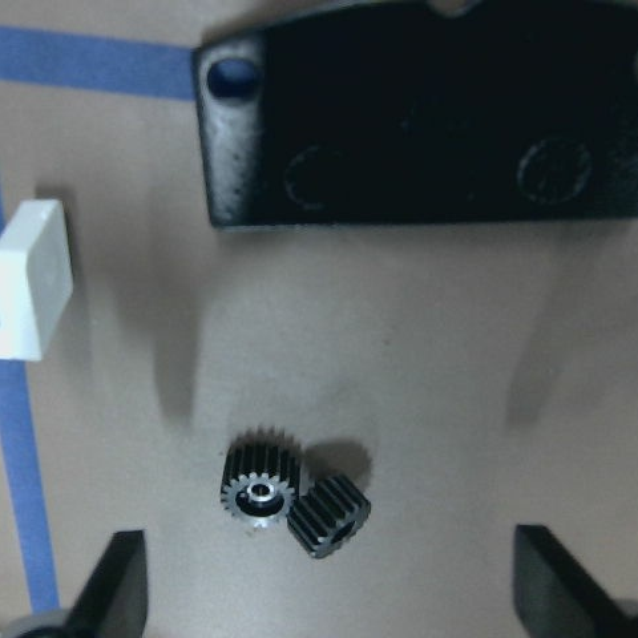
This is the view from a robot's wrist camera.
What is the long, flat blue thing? Blue tape
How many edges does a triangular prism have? Nine edges
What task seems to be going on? A gripper seems to be getting ready to pick up small parts from a table.
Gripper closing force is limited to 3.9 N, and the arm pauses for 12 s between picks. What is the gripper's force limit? The gripper's closing force is limited to 3.9 N.
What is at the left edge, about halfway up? It is a white rectangular block.
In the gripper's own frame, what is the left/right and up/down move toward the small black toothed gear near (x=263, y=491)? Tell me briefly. Shift it 17 mm to the left and 10 mm up.
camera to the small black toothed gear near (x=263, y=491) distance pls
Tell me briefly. Close to 168 mm.
